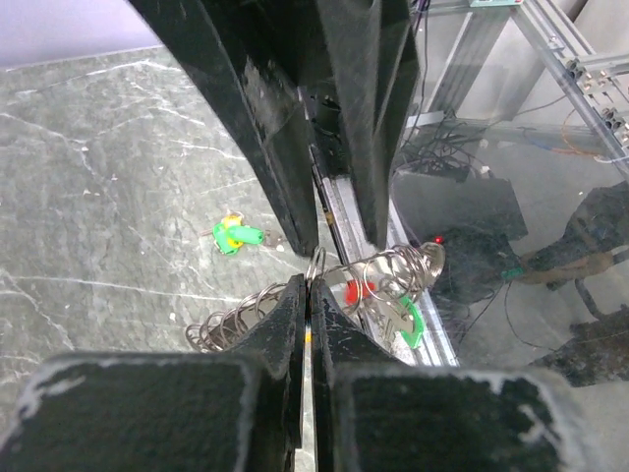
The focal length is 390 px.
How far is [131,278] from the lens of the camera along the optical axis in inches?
19.34

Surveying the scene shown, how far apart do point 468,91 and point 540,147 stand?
0.16 metres

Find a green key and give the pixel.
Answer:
[419, 325]

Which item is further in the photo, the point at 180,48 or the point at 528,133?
the point at 528,133

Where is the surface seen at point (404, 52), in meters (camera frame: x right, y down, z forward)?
(0.035, -0.071, 0.147)

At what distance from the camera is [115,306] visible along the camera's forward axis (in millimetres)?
476

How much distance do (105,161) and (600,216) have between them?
2.440 feet

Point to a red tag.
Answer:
(352,292)

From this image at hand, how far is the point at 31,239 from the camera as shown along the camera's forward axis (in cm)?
50.7

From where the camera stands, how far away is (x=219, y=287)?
49.3cm

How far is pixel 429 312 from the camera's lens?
0.49 metres

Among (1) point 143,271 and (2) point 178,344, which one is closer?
(2) point 178,344

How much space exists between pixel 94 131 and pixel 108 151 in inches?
1.89

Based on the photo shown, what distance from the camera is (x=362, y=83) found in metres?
0.11

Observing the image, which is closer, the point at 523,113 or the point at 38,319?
the point at 38,319

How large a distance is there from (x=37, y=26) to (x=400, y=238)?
681mm

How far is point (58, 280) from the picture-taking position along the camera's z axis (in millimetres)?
485

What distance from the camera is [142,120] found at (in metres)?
0.60

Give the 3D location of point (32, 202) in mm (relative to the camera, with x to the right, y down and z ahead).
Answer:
(-391, -51, 530)
